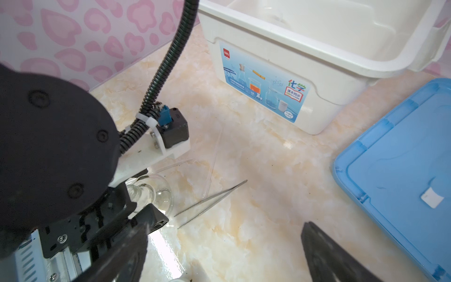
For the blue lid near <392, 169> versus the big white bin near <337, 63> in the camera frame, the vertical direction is down.
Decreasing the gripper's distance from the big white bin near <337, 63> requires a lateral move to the right.
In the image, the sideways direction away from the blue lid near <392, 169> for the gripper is left.
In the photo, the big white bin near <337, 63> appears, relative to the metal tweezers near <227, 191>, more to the right.
